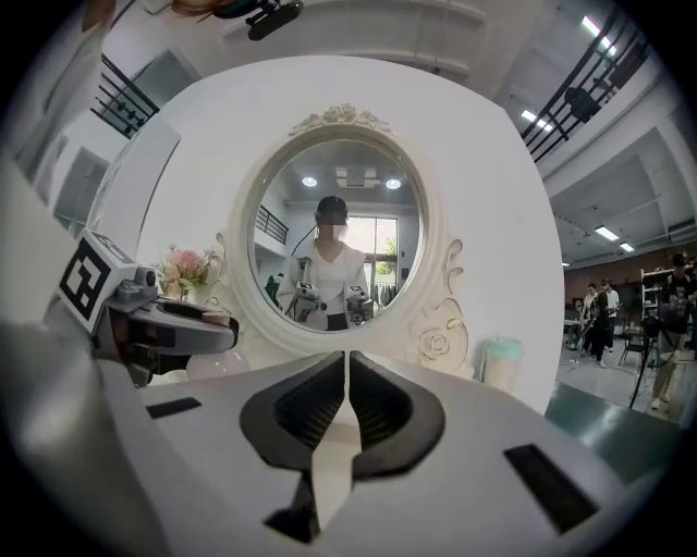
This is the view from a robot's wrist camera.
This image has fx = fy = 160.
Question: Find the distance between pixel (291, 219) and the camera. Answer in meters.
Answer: 0.400

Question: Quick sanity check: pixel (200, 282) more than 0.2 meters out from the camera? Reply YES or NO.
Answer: YES.

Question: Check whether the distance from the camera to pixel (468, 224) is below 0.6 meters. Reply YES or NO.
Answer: YES.

